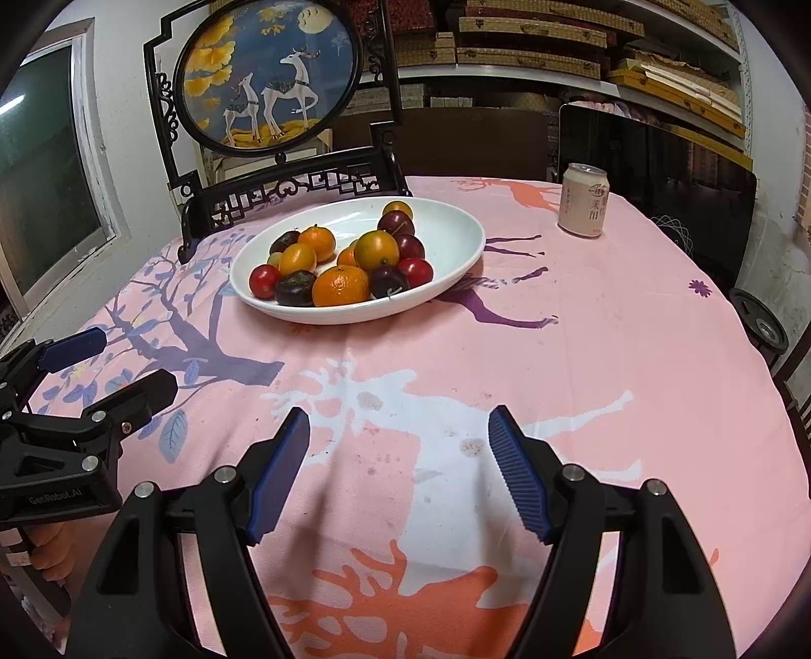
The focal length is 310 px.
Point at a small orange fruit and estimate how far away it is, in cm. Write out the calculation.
Pixel: (342, 284)
Edges: (312, 287), (369, 283)
Size in the image = sqrt((369 - 312)^2 + (287 - 283)^2) = 57 px
Real size: about 4.3 cm
Depth = focal length * real size / size in the image = 310 * 4.3 / 57 = 23.4 cm
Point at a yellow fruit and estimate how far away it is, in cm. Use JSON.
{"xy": [299, 257], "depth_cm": 27.2}
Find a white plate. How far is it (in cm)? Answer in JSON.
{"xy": [451, 236], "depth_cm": 32.0}
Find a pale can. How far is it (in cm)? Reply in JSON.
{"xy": [584, 195], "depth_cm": 30.9}
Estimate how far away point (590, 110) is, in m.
0.686
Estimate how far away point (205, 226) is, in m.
0.454
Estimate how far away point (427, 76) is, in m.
0.857
